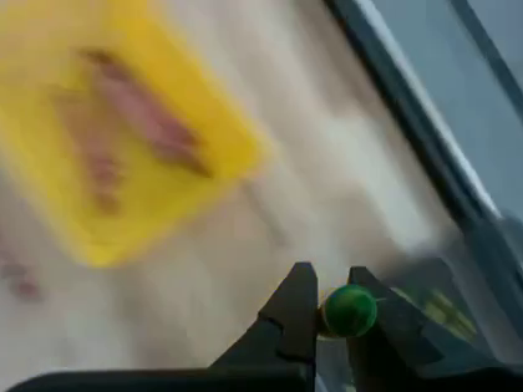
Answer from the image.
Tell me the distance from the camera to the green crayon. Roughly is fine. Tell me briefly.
The camera depth at the green crayon is 3 inches.
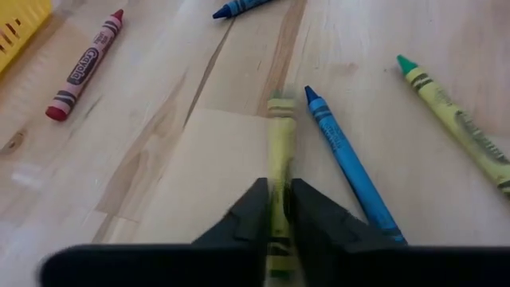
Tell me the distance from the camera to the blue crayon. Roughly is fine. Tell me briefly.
The camera depth at the blue crayon is 4 inches.
